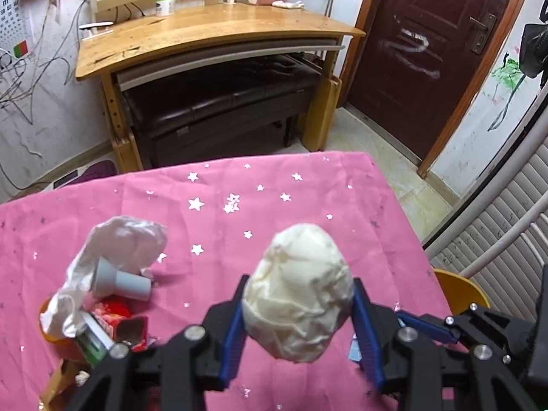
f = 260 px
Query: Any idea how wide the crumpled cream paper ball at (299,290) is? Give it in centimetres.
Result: 4 centimetres
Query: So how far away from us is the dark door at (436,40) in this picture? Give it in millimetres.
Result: 1077 millimetres
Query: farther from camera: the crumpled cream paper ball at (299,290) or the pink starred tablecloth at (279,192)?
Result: the pink starred tablecloth
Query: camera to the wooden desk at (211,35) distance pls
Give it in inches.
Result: 23 inches
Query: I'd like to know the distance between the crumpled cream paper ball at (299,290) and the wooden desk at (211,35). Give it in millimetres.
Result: 806 millimetres
